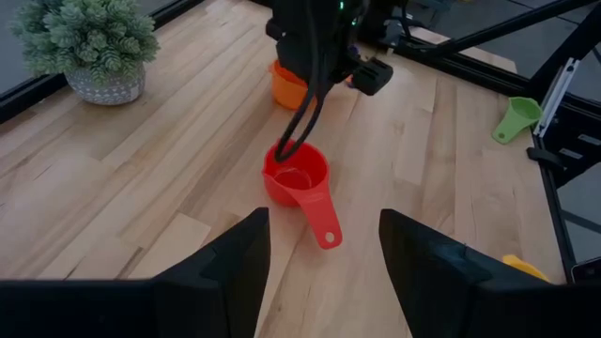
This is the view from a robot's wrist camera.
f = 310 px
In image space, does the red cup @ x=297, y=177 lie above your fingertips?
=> yes
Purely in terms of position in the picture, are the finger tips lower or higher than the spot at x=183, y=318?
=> higher
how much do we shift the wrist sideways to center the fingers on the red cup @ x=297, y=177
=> left: 2cm
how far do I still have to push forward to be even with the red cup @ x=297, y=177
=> 28cm
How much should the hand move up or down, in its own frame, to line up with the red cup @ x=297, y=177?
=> down: 9cm
